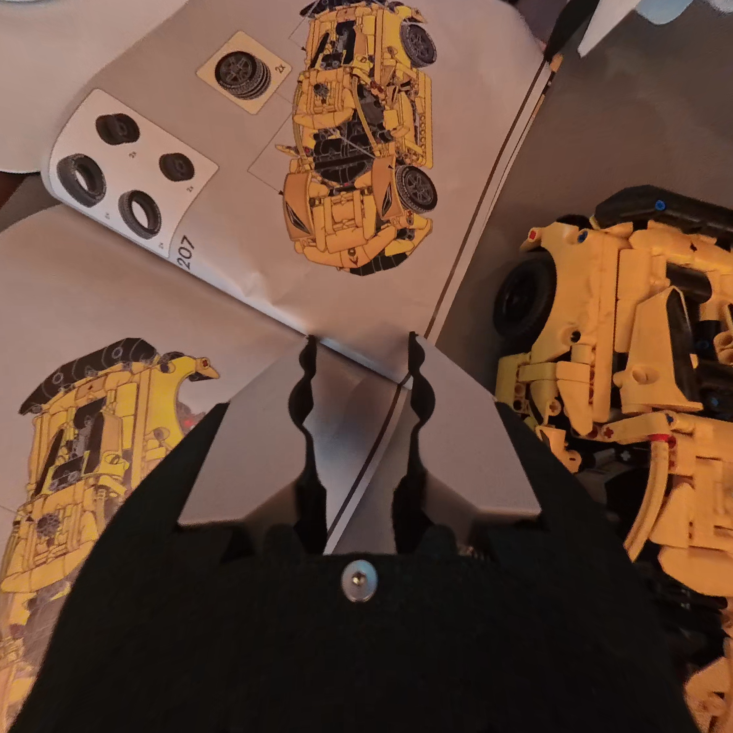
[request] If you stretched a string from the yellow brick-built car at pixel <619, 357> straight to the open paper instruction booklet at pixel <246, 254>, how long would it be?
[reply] 6.9 inches
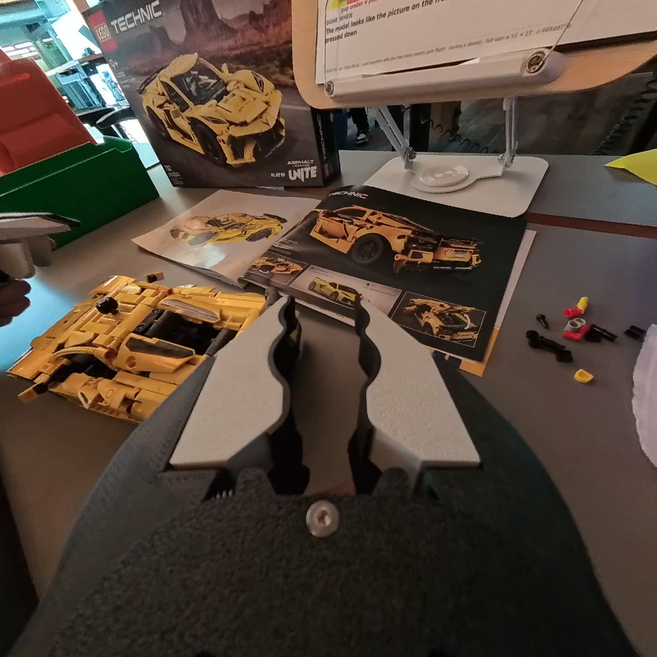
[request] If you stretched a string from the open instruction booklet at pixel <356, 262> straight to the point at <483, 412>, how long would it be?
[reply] 9.6 inches
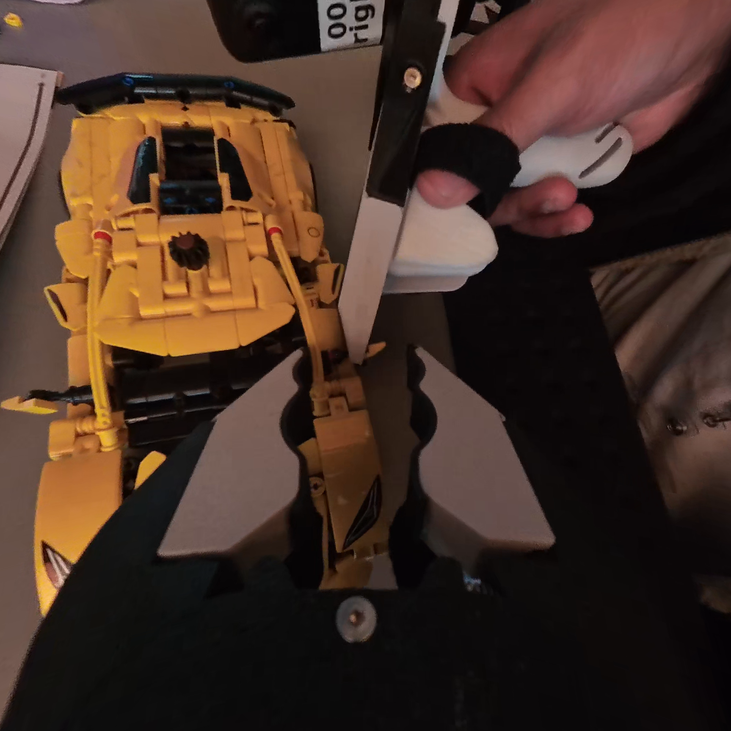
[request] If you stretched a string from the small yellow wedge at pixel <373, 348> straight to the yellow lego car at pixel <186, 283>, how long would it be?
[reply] 3.1 inches
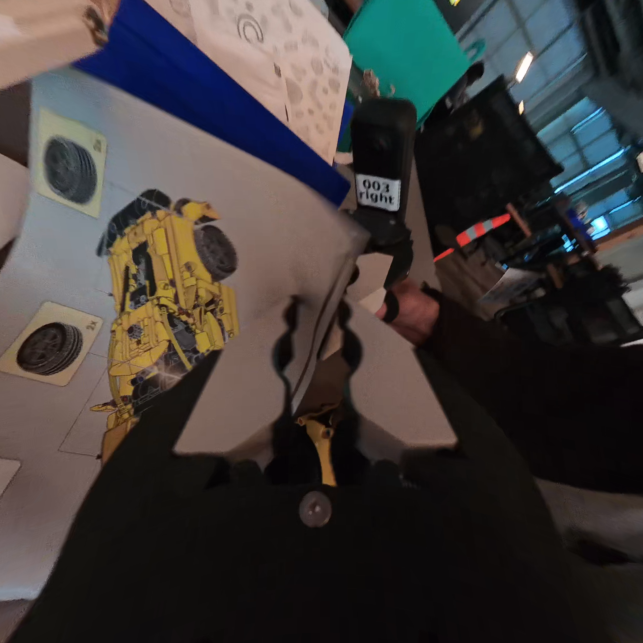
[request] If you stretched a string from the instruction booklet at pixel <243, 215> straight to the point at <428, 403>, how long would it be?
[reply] 5.0 inches
